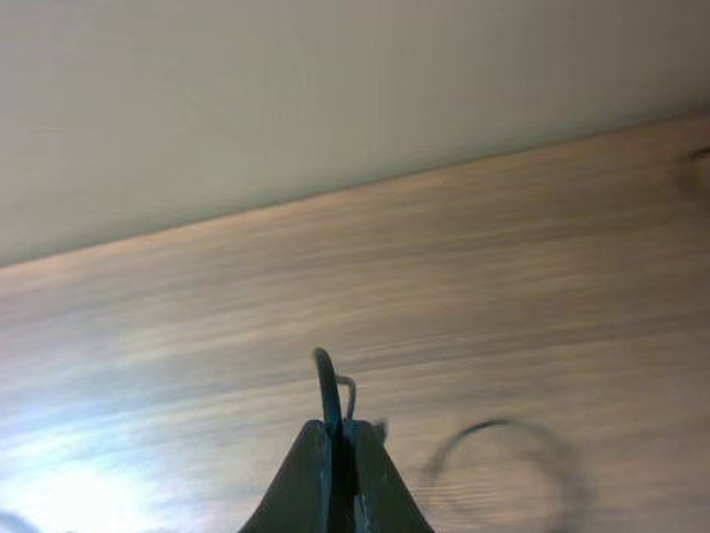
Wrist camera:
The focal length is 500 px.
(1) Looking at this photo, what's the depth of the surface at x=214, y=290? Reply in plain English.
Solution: The surface at x=214, y=290 sits 573 millimeters from the camera.
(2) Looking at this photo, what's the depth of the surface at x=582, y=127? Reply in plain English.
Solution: The surface at x=582, y=127 sits 612 millimeters from the camera.
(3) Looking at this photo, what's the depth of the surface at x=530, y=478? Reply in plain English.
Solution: The surface at x=530, y=478 sits 427 millimeters from the camera.
